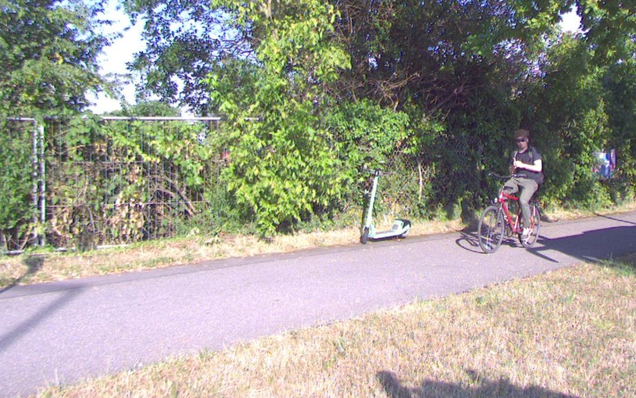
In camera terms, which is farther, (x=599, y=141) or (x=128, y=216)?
(x=599, y=141)

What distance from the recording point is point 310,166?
9274 millimetres

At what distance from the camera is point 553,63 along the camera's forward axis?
13.3m

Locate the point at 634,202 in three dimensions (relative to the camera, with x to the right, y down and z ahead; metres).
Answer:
(9.97, 0.11, 18.67)

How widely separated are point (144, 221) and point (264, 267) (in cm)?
270

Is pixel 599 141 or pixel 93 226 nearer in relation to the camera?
pixel 93 226

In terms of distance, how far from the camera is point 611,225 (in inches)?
518

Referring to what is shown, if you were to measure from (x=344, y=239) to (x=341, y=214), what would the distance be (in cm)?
69

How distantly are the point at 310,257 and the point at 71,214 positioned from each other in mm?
3615

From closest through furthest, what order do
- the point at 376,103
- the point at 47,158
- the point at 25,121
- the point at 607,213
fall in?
the point at 25,121 → the point at 47,158 → the point at 376,103 → the point at 607,213

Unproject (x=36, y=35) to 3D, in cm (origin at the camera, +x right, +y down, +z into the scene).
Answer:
(-391, -220, 857)

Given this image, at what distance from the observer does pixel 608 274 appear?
7.43 metres

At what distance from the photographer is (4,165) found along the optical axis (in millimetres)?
8208

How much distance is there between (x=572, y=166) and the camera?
1523 centimetres

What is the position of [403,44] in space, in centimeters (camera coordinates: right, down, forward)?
(160, -274, 1107)

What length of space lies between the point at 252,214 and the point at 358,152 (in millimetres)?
2304

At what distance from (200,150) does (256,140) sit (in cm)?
85

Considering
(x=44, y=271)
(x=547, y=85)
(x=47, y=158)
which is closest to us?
(x=44, y=271)

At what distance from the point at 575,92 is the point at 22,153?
37.3ft

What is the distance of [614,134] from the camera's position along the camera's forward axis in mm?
17630

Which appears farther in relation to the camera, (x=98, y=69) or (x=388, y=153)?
(x=388, y=153)

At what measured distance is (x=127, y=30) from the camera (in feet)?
36.0

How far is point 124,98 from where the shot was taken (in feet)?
28.1
